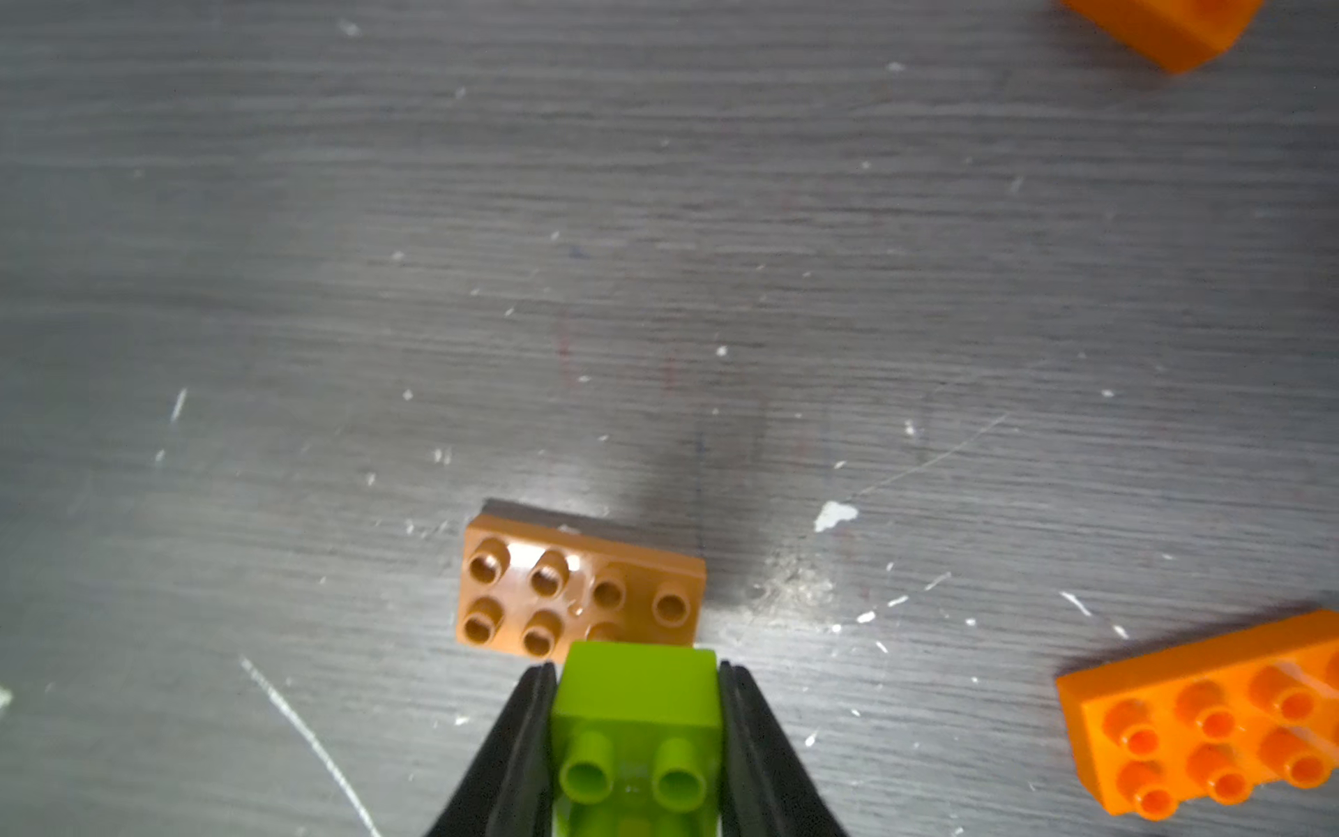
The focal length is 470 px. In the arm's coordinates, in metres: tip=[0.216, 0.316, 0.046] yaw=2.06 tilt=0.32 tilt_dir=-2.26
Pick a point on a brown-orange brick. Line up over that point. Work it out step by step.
Brown-orange brick: at (580, 587)
Where the gripper would land: (655, 688)
Offset right in the picture ~ -0.021 m
Offset up in the picture ~ 0.008 m
Picture right, in the arm's axes = (cos(yaw), sin(yaw)) = (cos(2.06), sin(2.06)) = (-0.470, 0.883)
Picture up, in the arm's axes = (-sin(yaw), cos(yaw)) = (-0.883, -0.470)
Move = offset right * picture right + offset up * picture up = -0.021 * (-0.470, 0.883) + 0.008 * (-0.883, -0.470) = (0.003, -0.022) m
Target = tip + move = (0.216, 0.316) + (0.003, -0.022) = (0.219, 0.294) m
Length of the move = sqrt(0.003**2 + (-0.022)**2) = 0.022 m
Lined up before moving (within 0.02 m)? 0.022 >= 0.02, so no
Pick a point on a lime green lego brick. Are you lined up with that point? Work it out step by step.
Lime green lego brick: at (636, 685)
Where the gripper would land: (655, 688)
Offset right in the picture ~ -0.002 m
Offset up in the picture ~ 0.008 m
Picture right, in the arm's axes = (cos(yaw), sin(yaw)) = (cos(2.06), sin(2.06)) = (-0.470, 0.883)
Picture up, in the arm's axes = (-sin(yaw), cos(yaw)) = (-0.883, -0.470)
Move = offset right * picture right + offset up * picture up = -0.002 * (-0.470, 0.883) + 0.008 * (-0.883, -0.470) = (-0.006, -0.006) m
Target = tip + move = (0.216, 0.316) + (-0.006, -0.006) = (0.210, 0.310) m
Length of the move = sqrt((-0.006)**2 + (-0.006)**2) = 0.008 m
Lined up (within 0.02 m)? 0.008 < 0.02, so yes
